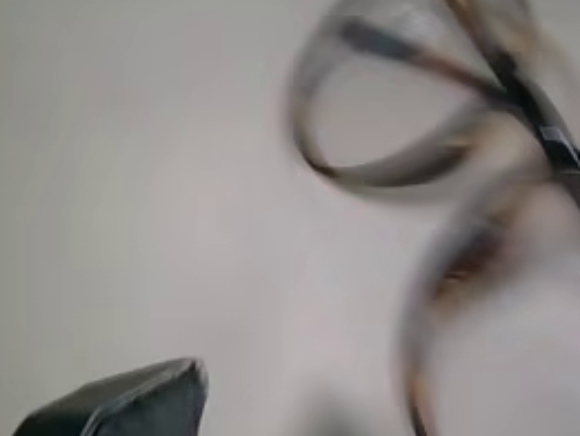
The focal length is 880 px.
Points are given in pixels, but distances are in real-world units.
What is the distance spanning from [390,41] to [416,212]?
0.05 metres

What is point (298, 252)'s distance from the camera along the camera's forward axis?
146mm

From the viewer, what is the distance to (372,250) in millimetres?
144

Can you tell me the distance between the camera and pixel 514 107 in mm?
161

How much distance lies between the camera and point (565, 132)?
0.16m

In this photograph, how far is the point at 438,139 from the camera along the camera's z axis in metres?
0.16

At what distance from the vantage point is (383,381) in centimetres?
12.7

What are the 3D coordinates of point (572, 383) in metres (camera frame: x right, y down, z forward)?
(0.041, 0.024, 0.121)

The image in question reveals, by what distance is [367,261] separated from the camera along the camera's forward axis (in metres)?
0.14

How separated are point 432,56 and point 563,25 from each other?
0.092 feet

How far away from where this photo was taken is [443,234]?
0.14 m

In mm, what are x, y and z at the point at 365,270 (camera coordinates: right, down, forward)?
(12, 8, 141)

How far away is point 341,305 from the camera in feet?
0.45

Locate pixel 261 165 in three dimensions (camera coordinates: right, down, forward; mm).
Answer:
(-5, -9, 161)
